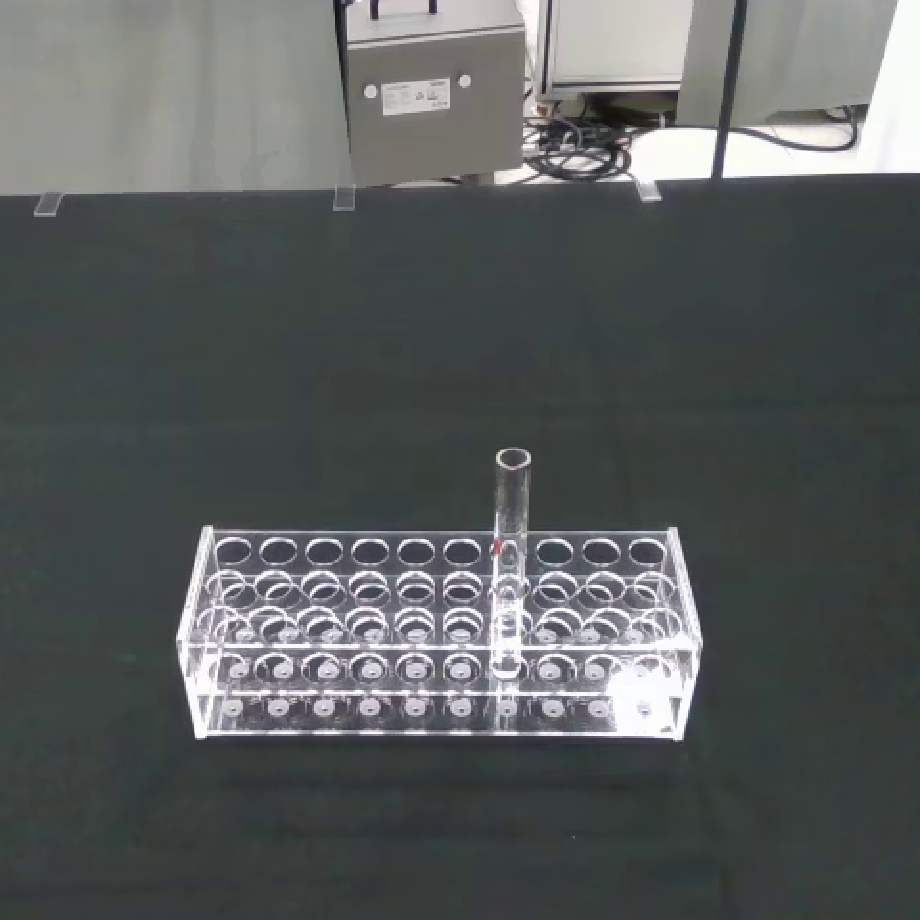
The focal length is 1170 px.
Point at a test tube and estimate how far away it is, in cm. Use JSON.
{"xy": [510, 558], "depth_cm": 56.4}
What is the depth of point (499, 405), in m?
0.810
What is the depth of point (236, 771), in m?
0.585
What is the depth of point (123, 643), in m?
0.649
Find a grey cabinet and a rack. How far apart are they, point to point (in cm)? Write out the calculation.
Grey cabinet: at (432, 87), depth ≈ 172.4 cm
Rack: at (443, 635), depth ≈ 57.6 cm
Offset in the image plane ≈ 63.7 cm
Depth offset = 172.4 - 57.6 = 114.8 cm
Straight-line distance = sqrt(offset in the image plane^2 + depth offset^2) = sqrt(63.7^2 + 114.8^2) = 131.3 cm
